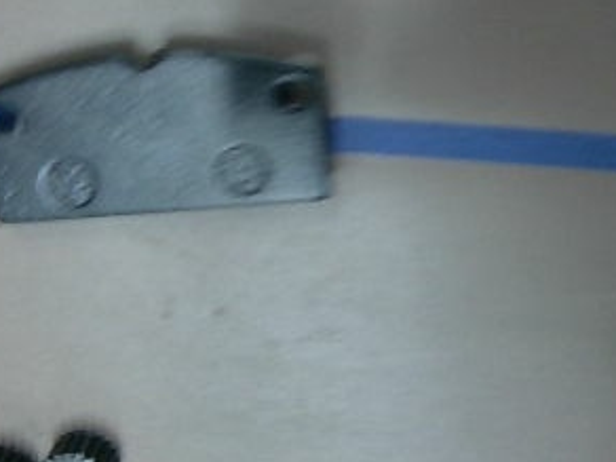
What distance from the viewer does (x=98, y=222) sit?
0.898 feet

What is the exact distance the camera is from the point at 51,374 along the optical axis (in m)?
0.295

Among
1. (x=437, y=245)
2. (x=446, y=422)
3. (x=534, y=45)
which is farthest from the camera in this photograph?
(x=446, y=422)

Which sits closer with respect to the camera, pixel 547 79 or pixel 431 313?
pixel 547 79

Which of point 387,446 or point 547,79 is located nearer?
point 547,79

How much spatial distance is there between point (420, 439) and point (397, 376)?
23mm

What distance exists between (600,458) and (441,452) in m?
0.047

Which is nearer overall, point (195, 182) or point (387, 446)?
point (195, 182)

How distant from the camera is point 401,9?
0.241m

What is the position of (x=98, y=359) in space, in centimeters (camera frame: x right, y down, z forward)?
(-6.0, 3.7, 29.1)

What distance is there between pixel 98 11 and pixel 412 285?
0.111 m

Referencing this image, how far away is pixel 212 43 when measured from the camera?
0.821 feet

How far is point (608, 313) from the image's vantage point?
10.62 inches

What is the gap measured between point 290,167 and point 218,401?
0.081 m

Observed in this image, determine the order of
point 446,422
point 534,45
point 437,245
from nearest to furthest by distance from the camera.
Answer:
point 534,45, point 437,245, point 446,422

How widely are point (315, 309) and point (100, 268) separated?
0.061 meters

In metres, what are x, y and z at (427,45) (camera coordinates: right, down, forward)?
(0.030, -0.047, 0.245)

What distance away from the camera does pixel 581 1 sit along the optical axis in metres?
0.236

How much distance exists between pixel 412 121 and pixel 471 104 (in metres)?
0.016

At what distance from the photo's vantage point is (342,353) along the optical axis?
11.13 inches

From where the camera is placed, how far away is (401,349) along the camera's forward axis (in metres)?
0.281

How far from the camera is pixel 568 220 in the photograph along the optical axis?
260 mm

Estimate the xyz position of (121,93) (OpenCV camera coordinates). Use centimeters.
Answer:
(-4.7, -3.4, 24.8)
